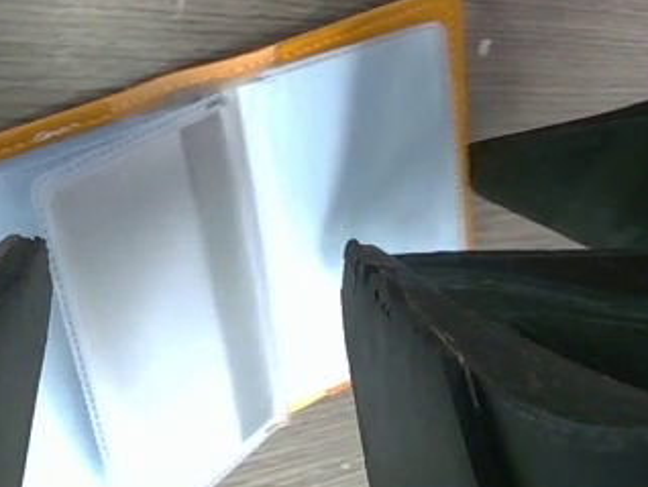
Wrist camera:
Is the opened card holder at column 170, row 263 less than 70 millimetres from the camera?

No.

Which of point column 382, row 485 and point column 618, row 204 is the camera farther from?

Point column 618, row 204.

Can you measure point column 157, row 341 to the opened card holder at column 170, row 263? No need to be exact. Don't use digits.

Eighteen millimetres.

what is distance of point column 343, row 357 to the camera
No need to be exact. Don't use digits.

Two hundred thirty millimetres.

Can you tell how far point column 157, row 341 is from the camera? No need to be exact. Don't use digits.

One hundred eighty-three millimetres.

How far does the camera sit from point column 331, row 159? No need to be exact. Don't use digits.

Two hundred one millimetres.

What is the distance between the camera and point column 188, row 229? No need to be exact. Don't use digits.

One hundred eighty millimetres.

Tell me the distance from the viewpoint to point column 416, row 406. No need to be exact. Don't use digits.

One hundred four millimetres.

